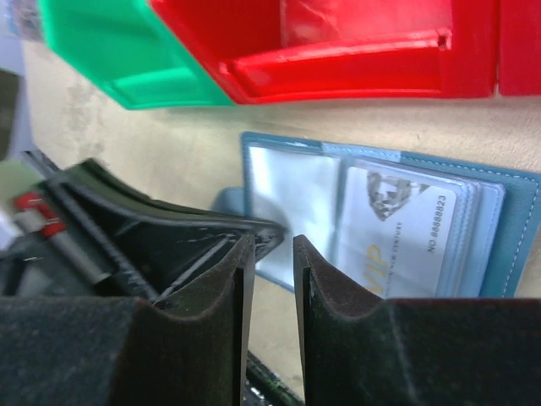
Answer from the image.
Relative to the camera, is the spot at 23,70 nearer than the spot at 428,120?
no

In this picture, how far from the camera is the spot at 418,247, in mm? Just the number.
166

What's the distance to the spot at 252,191 from the camera position, in mm? Just the number.
231

Answer this for the image: the spot at 371,172 closer to the camera than the spot at 290,52?
no

I'd like the distance from the camera to the spot at 236,42. In mm, please. Just the number.
158

dist the spot at 428,120 to the spot at 236,42, in mm? Just the number.
97

